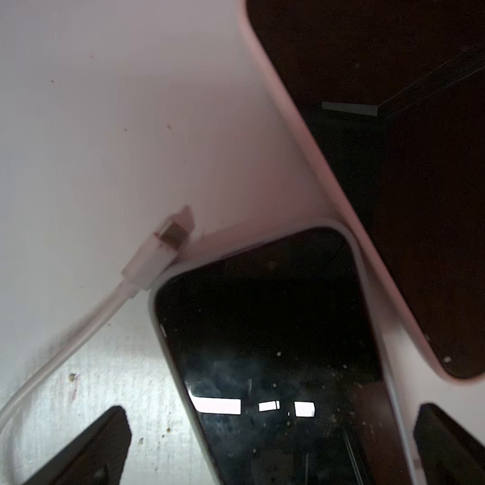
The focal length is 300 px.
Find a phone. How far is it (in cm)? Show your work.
Location: (278, 360)
Edges: (190, 417), (387, 365)
Apparent span = sqrt((387 - 190)^2 + (417 - 365)^2) = 204 px
Physical span: about 7.9 cm
Depth = focal length * physical span / apparent span = 300 * 7.9 / 204 = 11.6 cm
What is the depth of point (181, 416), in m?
0.123
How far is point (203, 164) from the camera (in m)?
0.109
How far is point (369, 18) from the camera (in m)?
0.096
